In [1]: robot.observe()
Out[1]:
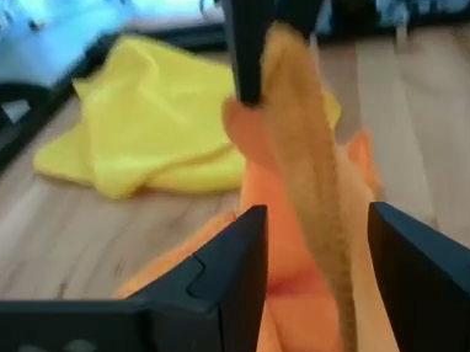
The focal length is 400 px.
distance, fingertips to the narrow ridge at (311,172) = 2.0 cm
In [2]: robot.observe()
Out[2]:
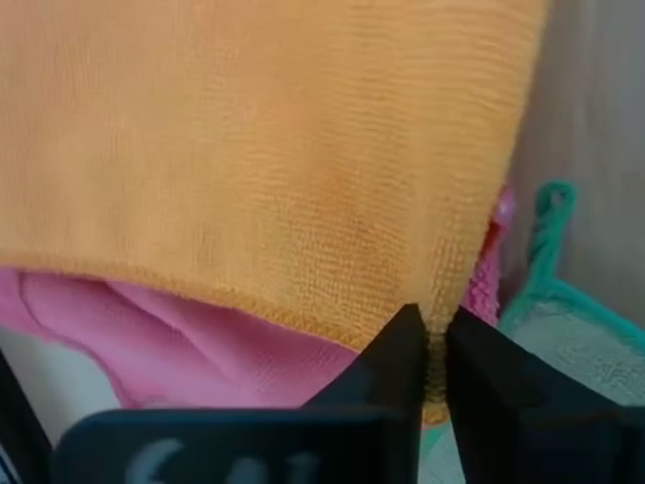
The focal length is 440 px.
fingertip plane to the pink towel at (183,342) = 4.3 cm
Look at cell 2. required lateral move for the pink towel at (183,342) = left
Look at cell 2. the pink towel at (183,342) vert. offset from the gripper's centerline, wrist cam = down 3.4 cm
